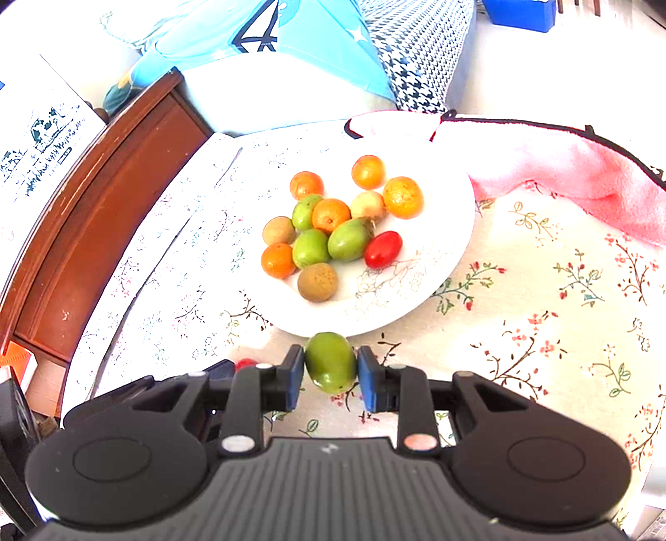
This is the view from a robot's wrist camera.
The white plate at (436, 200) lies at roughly 22cm from the camera.
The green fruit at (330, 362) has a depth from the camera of 13cm.
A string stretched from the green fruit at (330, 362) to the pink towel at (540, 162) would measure 20cm.
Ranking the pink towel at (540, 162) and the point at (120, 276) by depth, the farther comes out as the point at (120, 276).
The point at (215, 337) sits 27cm from the camera.
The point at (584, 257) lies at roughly 16cm from the camera.
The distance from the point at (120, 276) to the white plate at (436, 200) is 40cm.
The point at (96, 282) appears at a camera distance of 35cm.
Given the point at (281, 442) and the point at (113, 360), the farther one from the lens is the point at (113, 360).
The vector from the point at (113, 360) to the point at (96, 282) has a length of 11cm.
